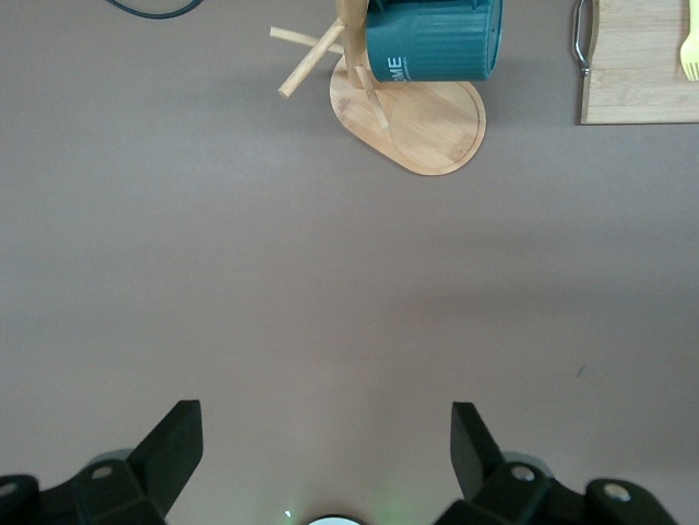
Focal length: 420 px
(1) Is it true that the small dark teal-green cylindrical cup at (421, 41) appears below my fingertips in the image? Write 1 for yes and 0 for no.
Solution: 0.
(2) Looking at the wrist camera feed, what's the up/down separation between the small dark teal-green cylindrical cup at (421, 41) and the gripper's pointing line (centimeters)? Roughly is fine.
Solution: I'd say 22 cm up.
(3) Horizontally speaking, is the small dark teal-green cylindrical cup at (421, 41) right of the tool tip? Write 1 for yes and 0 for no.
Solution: 1
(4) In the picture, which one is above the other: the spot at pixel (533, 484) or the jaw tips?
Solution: In the picture, the jaw tips are above the spot at pixel (533, 484).
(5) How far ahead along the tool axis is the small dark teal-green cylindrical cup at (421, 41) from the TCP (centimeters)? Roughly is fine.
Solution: Estimated 19 cm.
